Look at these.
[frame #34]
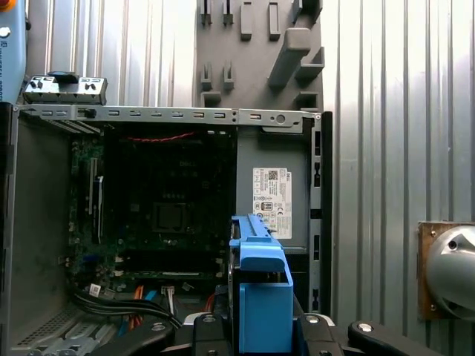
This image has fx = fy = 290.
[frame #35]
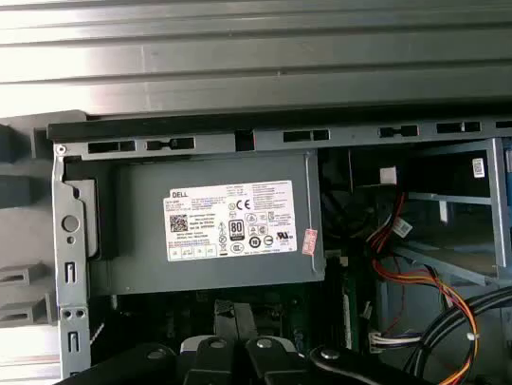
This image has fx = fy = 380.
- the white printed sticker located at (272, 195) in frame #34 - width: 4.1 cm
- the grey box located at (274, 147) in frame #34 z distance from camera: 32.2 cm
